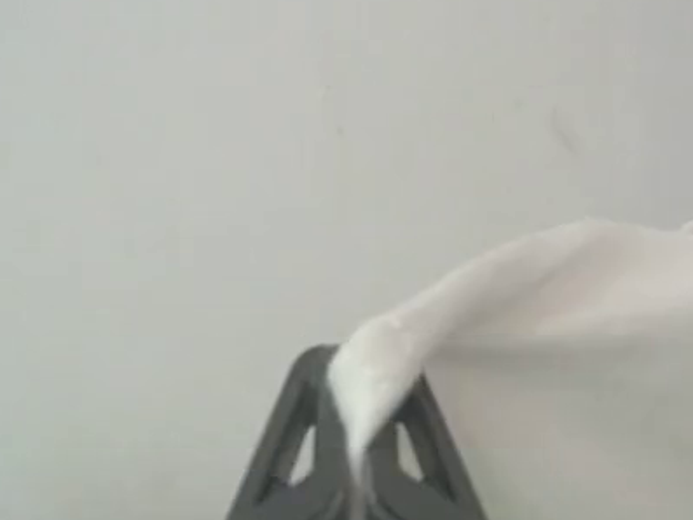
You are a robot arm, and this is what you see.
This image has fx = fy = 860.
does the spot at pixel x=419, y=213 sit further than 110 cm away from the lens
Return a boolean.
false

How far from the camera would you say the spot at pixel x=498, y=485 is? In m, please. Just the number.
0.116

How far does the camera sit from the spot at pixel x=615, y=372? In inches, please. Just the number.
4.7

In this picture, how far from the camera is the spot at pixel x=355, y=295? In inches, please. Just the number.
20.6

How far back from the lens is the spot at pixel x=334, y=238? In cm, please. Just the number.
51.0

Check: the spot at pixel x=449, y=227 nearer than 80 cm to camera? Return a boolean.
true

